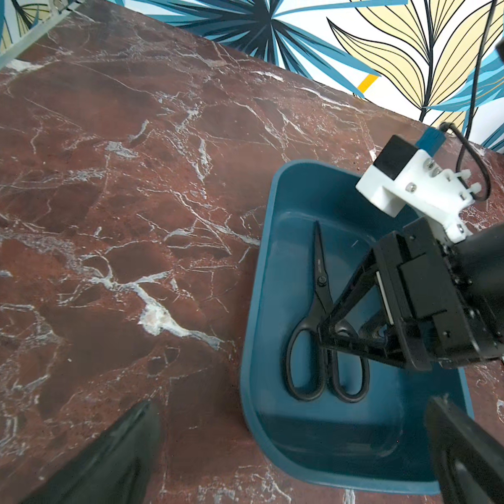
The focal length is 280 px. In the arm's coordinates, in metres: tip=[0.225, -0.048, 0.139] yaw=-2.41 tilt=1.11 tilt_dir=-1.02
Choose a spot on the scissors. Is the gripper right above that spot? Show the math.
Scissors: pixel (318, 305)
Where the gripper would land: (245, 428)
Error right in the picture: about 0.074 m
Error up in the picture: about 0.102 m
Picture right, in the arm's axes = (cos(yaw), sin(yaw)) = (cos(-2.41), sin(-2.41)) = (-0.744, -0.668)
Picture up, in the arm's axes = (-sin(yaw), cos(yaw)) = (0.668, -0.744)
Move = error right * picture right + error up * picture up = 0.074 * (-0.744, -0.668) + 0.102 * (0.668, -0.744) = (0.013, -0.125) m
New position = tip + move = (0.225, -0.048) + (0.013, -0.125) = (0.238, -0.173) m
Length of the move = sqrt(0.013^2 + (-0.125)^2) = 0.126 m
Lined up (within 0.02 m)? 0.126 >= 0.02, so no
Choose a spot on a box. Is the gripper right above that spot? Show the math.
Box: pixel (263, 263)
Where the gripper would land: (245, 428)
Error right in the picture: about 0.003 m
Error up in the picture: about 0.096 m
Picture right, in the arm's axes = (cos(yaw), sin(yaw)) = (cos(-2.41), sin(-2.41)) = (-0.744, -0.668)
Picture up, in the arm's axes = (-sin(yaw), cos(yaw)) = (0.668, -0.744)
Move = error right * picture right + error up * picture up = 0.003 * (-0.744, -0.668) + 0.096 * (0.668, -0.744) = (0.062, -0.073) m
New position = tip + move = (0.225, -0.048) + (0.062, -0.073) = (0.287, -0.121) m
Length of the move = sqrt(0.062^2 + (-0.073)^2) = 0.096 m
Lined up (within 0.02 m)? 0.096 >= 0.02, so no
